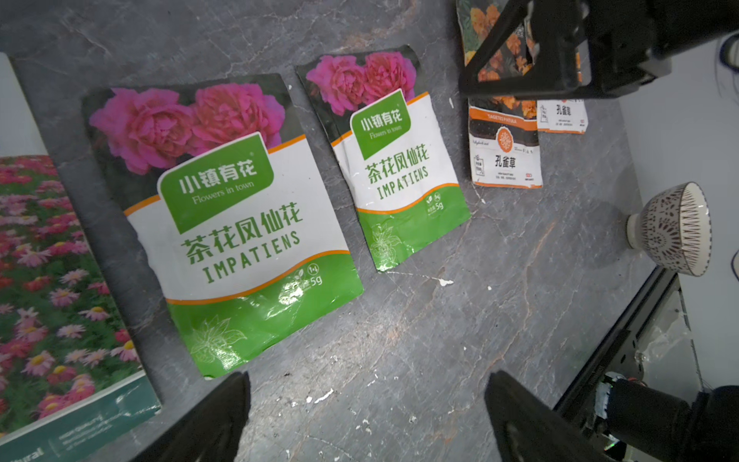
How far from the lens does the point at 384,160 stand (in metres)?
0.194

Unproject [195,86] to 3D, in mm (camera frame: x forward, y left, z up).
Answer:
(143, 97, 75)

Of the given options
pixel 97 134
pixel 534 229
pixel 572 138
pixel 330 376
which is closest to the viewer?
pixel 97 134

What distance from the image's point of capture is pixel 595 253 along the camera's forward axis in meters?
0.338

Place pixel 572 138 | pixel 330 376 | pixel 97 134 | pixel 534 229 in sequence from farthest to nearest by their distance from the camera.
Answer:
pixel 572 138, pixel 534 229, pixel 330 376, pixel 97 134

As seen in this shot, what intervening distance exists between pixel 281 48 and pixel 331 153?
70mm

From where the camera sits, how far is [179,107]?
13.7 centimetres

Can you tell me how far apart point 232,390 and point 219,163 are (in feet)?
0.364

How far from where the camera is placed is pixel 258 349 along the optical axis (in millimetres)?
152

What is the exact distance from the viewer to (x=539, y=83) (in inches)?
6.08

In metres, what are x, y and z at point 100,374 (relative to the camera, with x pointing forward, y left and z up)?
(0.119, 0.127, -0.063)

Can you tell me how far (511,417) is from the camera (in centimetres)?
7.9

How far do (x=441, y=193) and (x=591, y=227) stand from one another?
0.826 feet

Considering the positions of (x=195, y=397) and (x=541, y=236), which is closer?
(x=195, y=397)

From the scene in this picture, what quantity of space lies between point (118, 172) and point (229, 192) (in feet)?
0.158

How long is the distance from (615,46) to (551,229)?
19.7cm

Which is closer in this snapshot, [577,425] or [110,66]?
[110,66]

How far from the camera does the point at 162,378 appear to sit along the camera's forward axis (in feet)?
0.436

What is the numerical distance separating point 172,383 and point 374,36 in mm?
253

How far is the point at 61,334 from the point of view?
4.52 inches

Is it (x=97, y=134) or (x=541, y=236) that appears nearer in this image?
(x=97, y=134)

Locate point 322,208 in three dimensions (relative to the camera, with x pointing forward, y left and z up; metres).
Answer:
(0.173, 0.031, 0.014)

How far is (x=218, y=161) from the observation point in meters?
0.144
